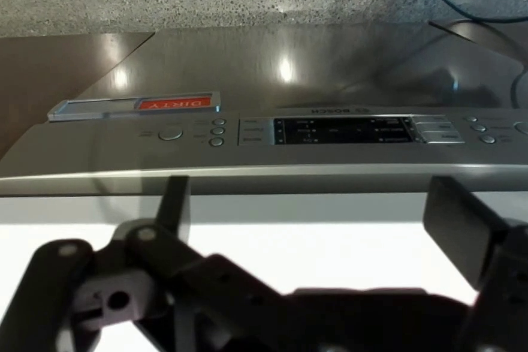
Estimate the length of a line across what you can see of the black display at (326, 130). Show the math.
Actual size: about 11.1 cm
Edge pixels: (274, 131), (408, 129)
Apparent size = sqrt((408 - 274)^2 + (131 - 129)^2) = 134 px
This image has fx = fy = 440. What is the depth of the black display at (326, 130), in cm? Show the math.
Depth = focal length * actual size / apparent size = 440 * 11.1 / 134 = 36.4 cm
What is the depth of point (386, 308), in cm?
9.1
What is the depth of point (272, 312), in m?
0.08
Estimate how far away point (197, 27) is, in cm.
109.8
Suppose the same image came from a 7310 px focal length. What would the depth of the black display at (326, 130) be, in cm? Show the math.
Depth = focal length * actual size / apparent size = 7310 * 11.1 / 134 = 605.5 cm
